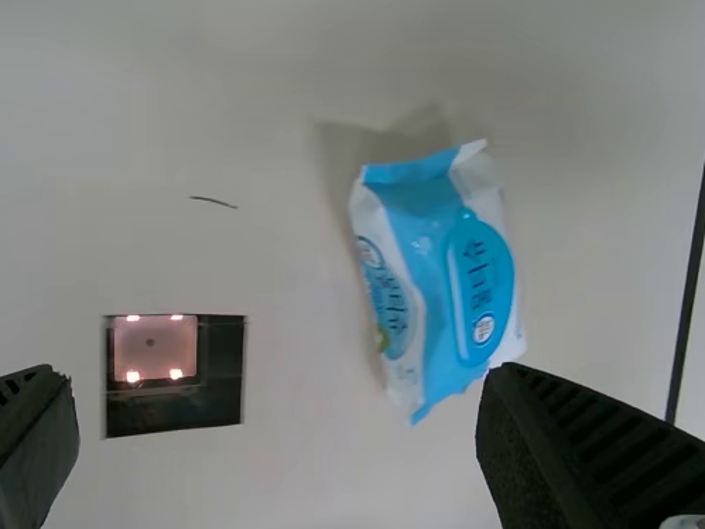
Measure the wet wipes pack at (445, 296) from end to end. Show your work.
Real size ≈ 12.4 cm
Opposite edges: (416, 160), (465, 388)
Size in pixels = √((465 - 416)² + (388 - 160)²) = 233 px
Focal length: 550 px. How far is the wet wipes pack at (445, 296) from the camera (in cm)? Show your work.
Distance = focal length × real size / size in pixels = 550 × 12.4 / 233 = 29.3 cm
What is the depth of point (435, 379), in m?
0.293
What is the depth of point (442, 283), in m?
0.272
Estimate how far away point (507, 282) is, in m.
0.286
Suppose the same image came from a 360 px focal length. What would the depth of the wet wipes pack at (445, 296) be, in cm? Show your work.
Distance = focal length × real size / size in pixels = 360 × 12.4 / 233 = 19.2 cm
